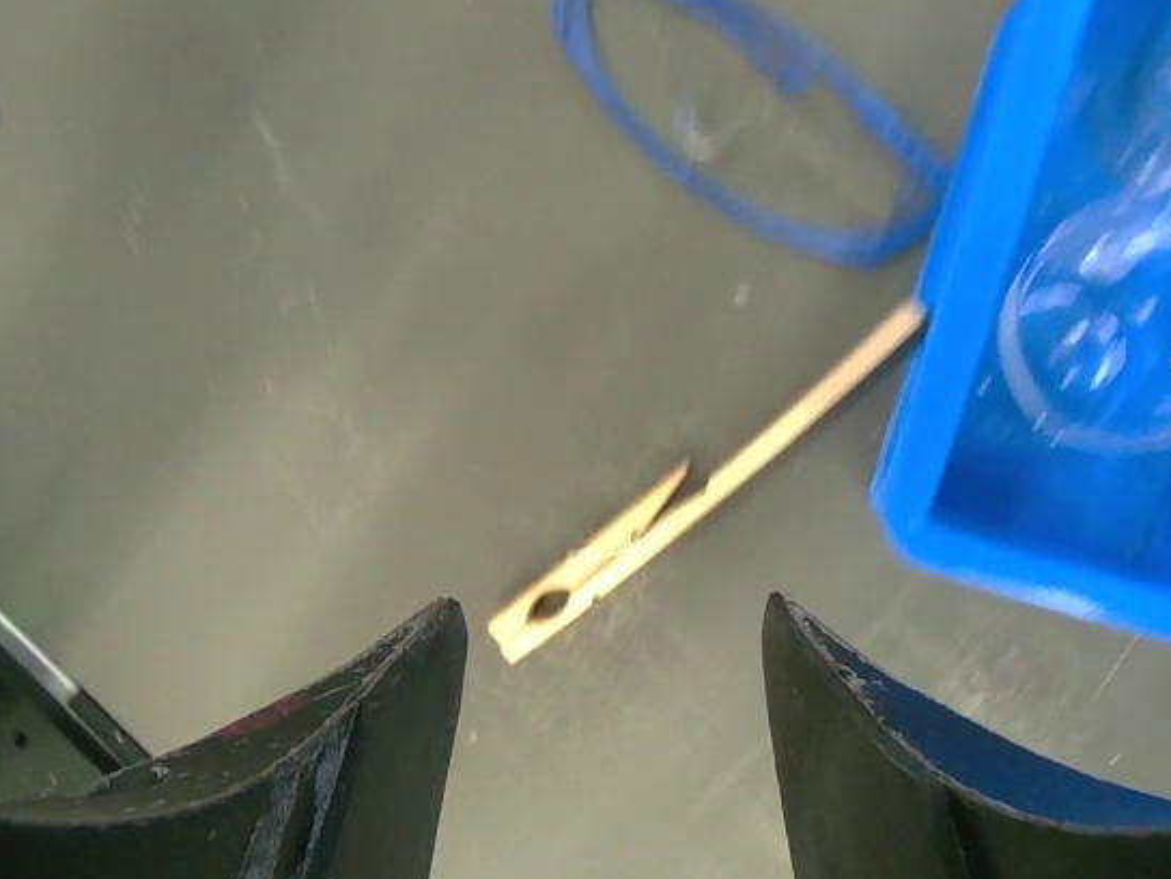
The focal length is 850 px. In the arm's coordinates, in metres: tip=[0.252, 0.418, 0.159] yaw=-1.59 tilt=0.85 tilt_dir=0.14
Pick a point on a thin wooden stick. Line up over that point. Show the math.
Thin wooden stick: pixel (657, 518)
Spot straight below the gripper: (691, 547)
Error right in the image ≈ -0.011 m
Error up in the image ≈ 0.011 m
Image right, in the arm's axes = (cos(yaw), sin(yaw)) = (cos(-1.59), sin(-1.59)) = (-0.019, -1.000)
Image up, in the arm's axes = (-sin(yaw), cos(yaw)) = (1.000, -0.019)
Move = error right · image right + error up · image up = -0.011 · (-0.019, -1.000) + 0.011 · (1.000, -0.019) = (0.011, 0.011) m
New position = tip + move = (0.252, 0.418) + (0.011, 0.011) = (0.263, 0.429) m
Distance to move = √(0.011² + 0.011²) = 0.016 m
Lined up before moving (within 0.02 m)? 0.016 < 0.02, so yes
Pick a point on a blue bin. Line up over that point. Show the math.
Blue bin: pixel (1144, 543)
Spot straight below the gripper: (691, 547)
Error right in the image ≈ 0.144 m
Error up in the image ≈ 0.005 m
Image right, in the arm's axes = (cos(yaw), sin(yaw)) = (cos(-1.59), sin(-1.59)) = (-0.019, -1.000)
Image up, in the arm's axes = (-sin(yaw), cos(yaw)) = (1.000, -0.019)
Move = error right · image right + error up · image up = 0.144 · (-0.019, -1.000) + 0.005 · (1.000, -0.019) = (0.002, -0.144) m
New position = tip + move = (0.252, 0.418) + (0.002, -0.144) = (0.254, 0.274) m
Distance to move = √(0.002² + (-0.144)²) = 0.144 m
Lined up before moving (within 0.02 m)? 0.144 ≥ 0.02, so no
